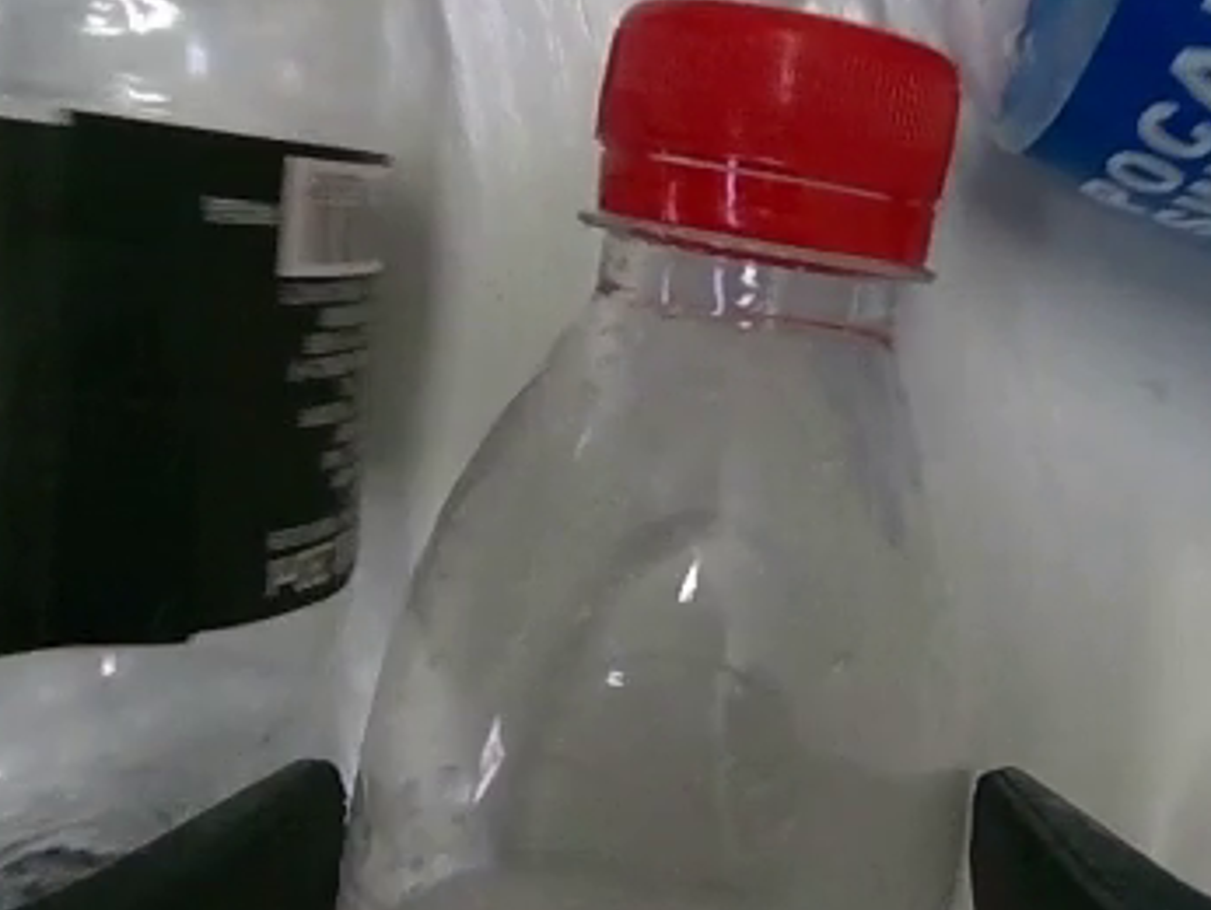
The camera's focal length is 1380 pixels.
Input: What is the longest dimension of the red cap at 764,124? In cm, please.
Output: 3.1
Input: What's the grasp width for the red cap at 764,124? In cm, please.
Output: 1.9
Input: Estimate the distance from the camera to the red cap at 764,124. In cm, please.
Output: 11.3
